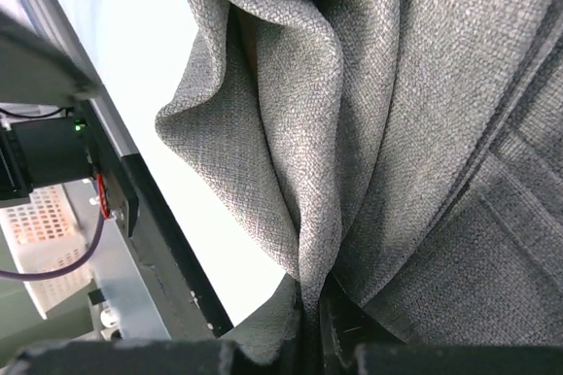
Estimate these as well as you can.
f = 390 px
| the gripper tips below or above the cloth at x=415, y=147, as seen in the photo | below |
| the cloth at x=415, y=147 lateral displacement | 1 inch right |
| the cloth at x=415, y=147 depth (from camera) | 4 inches |
